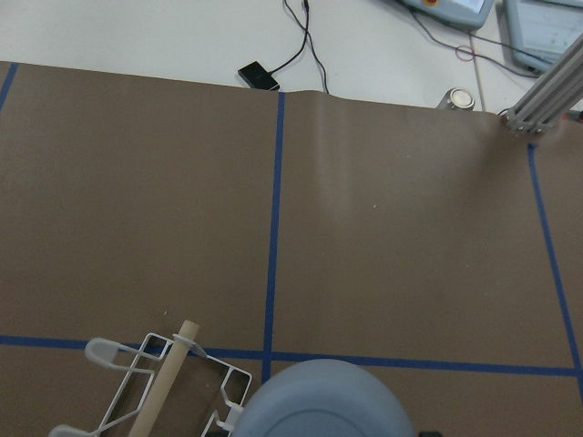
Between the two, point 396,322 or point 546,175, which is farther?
point 546,175

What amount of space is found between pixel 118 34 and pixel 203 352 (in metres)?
0.629

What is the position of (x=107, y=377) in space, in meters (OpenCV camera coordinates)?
(-0.210, 0.179, 0.481)

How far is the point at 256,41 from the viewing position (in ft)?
2.715

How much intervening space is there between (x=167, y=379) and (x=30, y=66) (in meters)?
0.548

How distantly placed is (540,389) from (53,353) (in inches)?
23.27

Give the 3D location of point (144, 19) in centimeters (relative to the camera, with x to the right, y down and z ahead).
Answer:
(-28.4, -38.8, 81.6)

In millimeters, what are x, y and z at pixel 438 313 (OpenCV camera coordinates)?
(192, 122, 552)

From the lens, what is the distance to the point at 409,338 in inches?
21.07

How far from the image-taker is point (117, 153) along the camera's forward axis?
589mm

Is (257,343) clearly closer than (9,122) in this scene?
Yes

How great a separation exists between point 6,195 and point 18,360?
0.700ft

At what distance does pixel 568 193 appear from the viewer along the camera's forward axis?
64.5 centimetres

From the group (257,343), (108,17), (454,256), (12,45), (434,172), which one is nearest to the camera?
(257,343)

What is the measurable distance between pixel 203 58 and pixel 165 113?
0.228 meters

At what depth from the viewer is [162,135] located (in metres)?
0.607

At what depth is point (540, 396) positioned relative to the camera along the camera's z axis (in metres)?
0.525

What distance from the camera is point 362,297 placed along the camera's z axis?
54.9cm

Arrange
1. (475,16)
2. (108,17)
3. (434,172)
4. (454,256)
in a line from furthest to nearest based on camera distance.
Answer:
(475,16)
(108,17)
(434,172)
(454,256)

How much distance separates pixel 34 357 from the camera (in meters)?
0.481

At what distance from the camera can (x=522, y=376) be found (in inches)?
20.94

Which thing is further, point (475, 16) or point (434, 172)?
point (475, 16)

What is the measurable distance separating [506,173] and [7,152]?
0.719 metres
